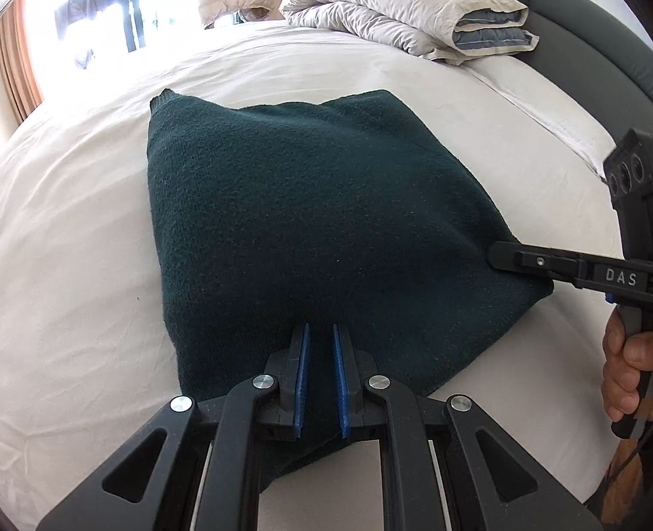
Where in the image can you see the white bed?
(67, 251)

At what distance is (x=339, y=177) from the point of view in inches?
6.17

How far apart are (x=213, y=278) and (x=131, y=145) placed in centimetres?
24.3

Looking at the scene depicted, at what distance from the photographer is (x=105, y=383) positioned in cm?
10.3

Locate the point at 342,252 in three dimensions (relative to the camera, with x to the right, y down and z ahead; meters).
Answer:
(0.008, -0.006, 0.135)

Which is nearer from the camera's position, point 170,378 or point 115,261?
point 170,378

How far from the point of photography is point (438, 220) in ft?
0.529

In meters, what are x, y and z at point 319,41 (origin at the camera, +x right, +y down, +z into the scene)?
(-0.016, -0.625, 0.558)

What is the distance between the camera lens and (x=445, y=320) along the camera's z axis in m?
0.139

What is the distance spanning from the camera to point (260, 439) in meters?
0.058

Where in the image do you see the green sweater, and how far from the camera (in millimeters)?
(310, 207), 141 millimeters

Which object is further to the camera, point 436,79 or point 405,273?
point 436,79

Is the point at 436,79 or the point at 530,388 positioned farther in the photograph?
the point at 436,79

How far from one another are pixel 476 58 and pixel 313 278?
102.5cm

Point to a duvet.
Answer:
[397,17]

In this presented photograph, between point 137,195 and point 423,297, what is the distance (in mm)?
231

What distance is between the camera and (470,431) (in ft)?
0.172

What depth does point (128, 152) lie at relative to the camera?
21.2cm

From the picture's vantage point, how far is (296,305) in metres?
0.121

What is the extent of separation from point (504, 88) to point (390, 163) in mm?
866
